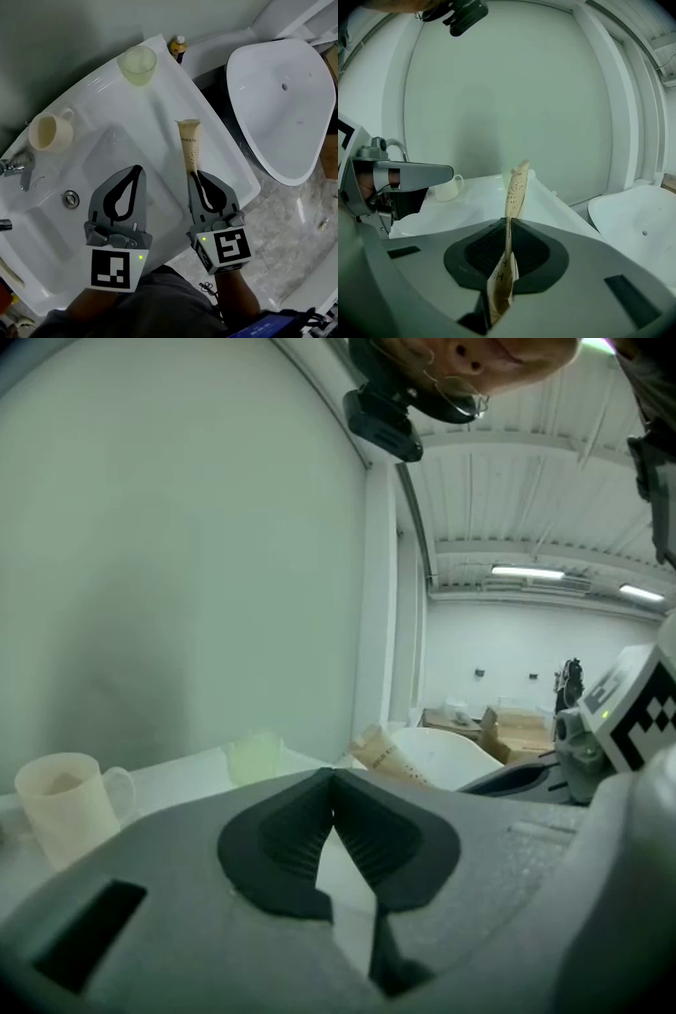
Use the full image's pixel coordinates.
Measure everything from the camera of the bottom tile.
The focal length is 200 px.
Depth estimate for pixel column 438, row 686, please.
A. 3.9 m
B. 7.1 m
-> A. 3.9 m
How far is pixel column 359, row 609 from the tube seen at column 387, row 756?
A. 1.1 m
B. 0.5 m
-> A. 1.1 m
Estimate the real-world distance between pixel column 194, row 718 and pixel column 507, row 736.
A. 1.3 m
B. 2.2 m
-> B. 2.2 m
Any idea how far pixel column 454, row 511 is from pixel column 357, row 691?
A. 1.3 m
B. 9.4 m
C. 2.6 m
D. 4.9 m
-> C. 2.6 m
